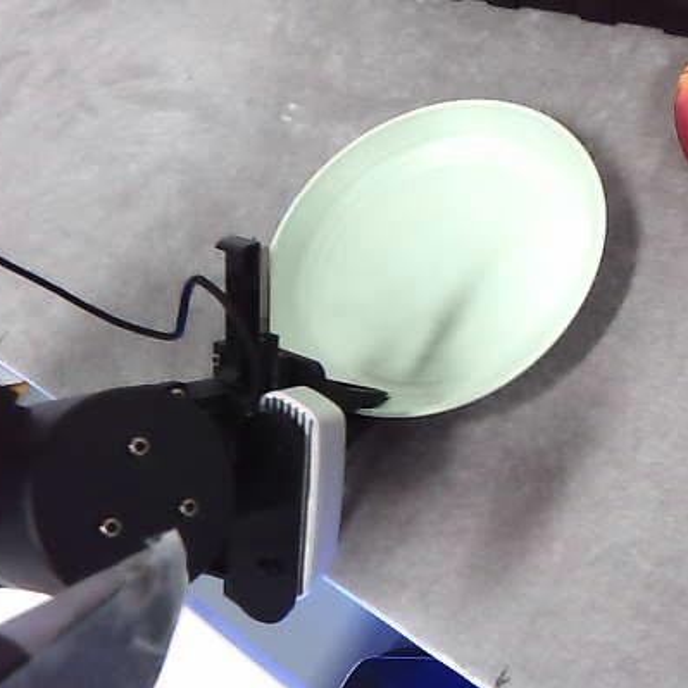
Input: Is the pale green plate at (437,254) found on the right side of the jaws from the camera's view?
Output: No.
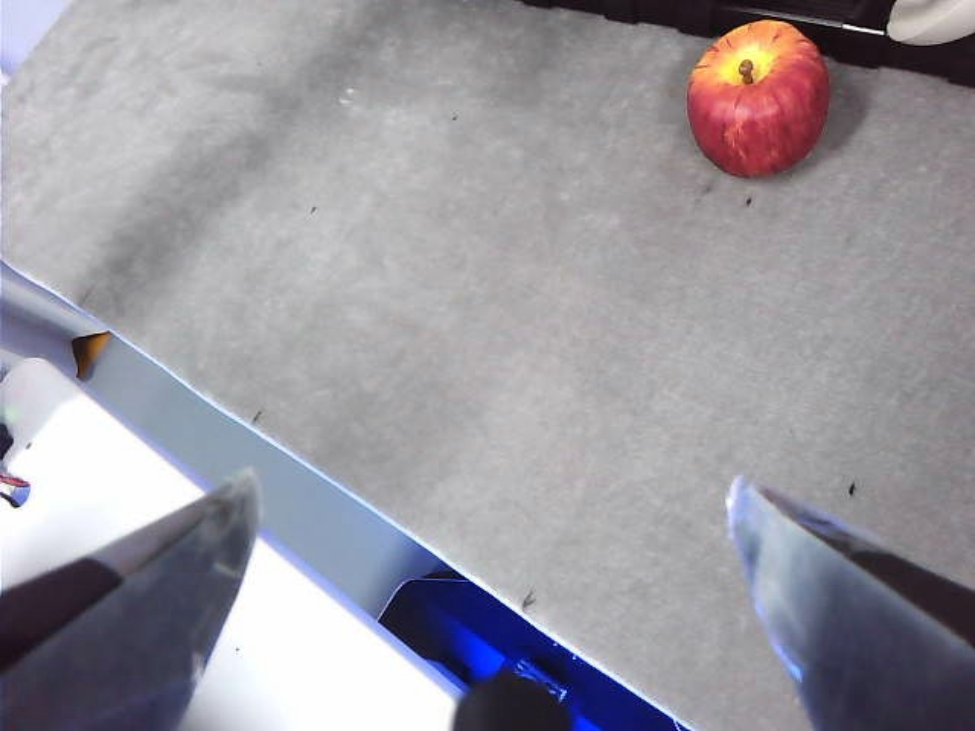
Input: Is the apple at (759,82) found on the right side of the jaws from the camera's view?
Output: Yes.
